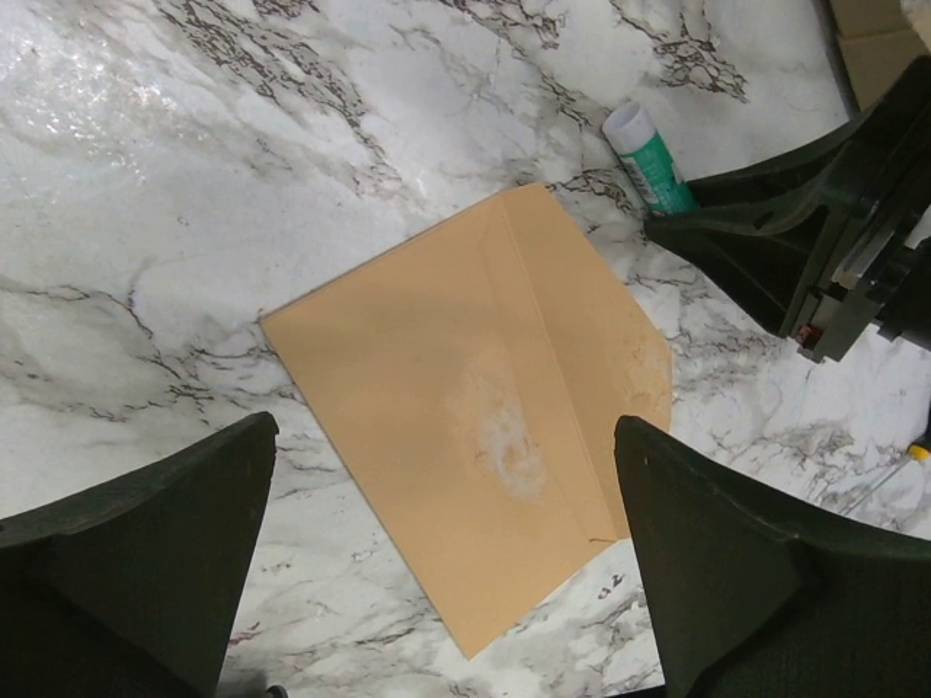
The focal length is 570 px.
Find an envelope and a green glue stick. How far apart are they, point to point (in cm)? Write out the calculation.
Envelope: at (470, 367), depth ≈ 25.5 cm
Green glue stick: at (629, 130), depth ≈ 24.8 cm
Gap across the image ≈ 12.5 cm
Depth gap = 25.5 − 24.8 = 0.7 cm
Distance = √(gap across the image² + depth gap²) = √(12.5² + 0.7²) = 12.5 cm
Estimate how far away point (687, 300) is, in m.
0.32
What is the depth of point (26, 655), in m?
0.07
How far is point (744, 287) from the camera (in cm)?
25.6
